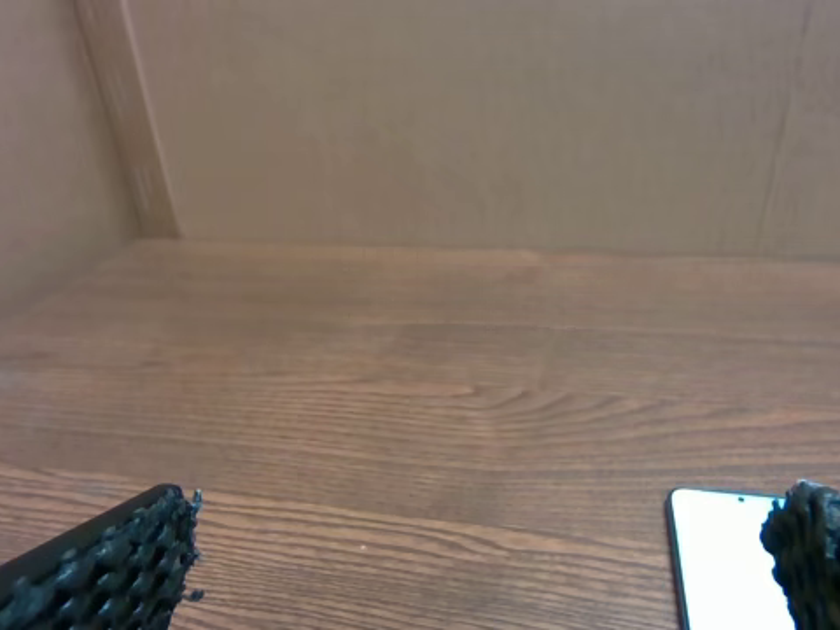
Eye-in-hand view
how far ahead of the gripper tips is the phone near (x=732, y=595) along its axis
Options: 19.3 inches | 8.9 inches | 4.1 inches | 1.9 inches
4.1 inches
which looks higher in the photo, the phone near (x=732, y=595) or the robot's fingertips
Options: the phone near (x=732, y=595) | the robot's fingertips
the robot's fingertips
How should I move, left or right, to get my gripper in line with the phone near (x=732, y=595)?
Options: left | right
right
